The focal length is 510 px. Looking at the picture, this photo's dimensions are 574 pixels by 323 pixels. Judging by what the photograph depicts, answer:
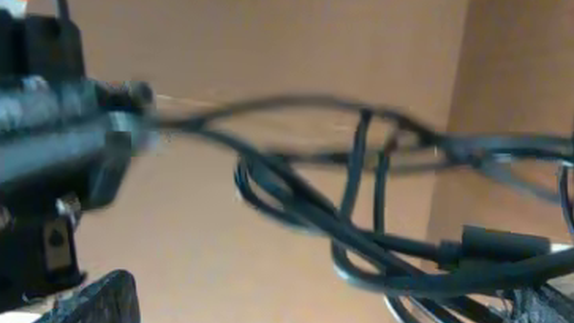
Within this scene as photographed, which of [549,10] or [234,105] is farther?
[234,105]

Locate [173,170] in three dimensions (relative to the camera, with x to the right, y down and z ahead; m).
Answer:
(-0.200, 0.014, 0.937)

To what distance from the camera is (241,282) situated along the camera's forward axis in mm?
962

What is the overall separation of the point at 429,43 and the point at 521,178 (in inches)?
14.36

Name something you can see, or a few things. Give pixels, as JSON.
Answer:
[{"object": "slim connector", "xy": [500, 247]}, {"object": "cables", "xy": [460, 200]}]

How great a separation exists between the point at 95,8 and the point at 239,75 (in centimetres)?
27.5

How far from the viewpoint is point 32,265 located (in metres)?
0.184

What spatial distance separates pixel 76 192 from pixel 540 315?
0.139m

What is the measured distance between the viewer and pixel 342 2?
89.5cm

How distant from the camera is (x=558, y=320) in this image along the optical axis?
0.075m

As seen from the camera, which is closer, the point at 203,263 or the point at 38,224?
the point at 38,224

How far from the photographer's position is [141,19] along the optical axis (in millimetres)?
904

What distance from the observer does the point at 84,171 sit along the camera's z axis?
16.2cm

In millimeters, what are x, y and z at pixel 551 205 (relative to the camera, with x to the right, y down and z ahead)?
(291, 49, 550)

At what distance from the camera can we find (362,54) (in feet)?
2.975

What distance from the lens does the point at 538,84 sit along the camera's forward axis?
24.11 inches

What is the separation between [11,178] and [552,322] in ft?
0.386

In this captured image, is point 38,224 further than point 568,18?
No
